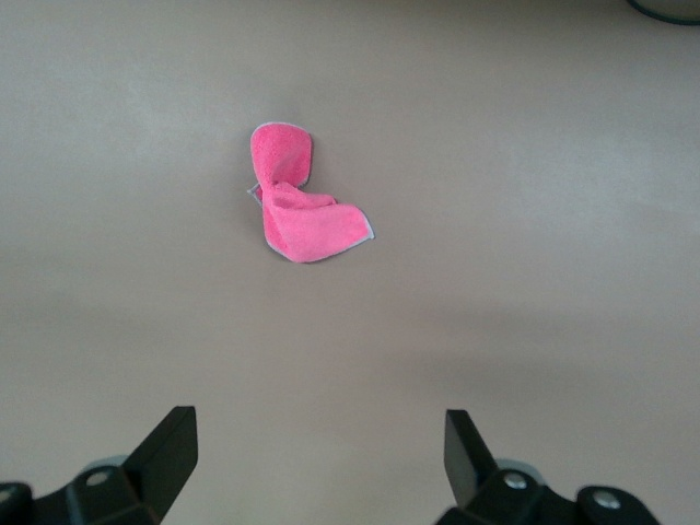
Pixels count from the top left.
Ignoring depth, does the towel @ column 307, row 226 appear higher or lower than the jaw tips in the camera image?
higher
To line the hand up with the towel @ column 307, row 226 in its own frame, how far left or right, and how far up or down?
3.7 cm left and 6.5 cm up
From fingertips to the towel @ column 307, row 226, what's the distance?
33.7 cm
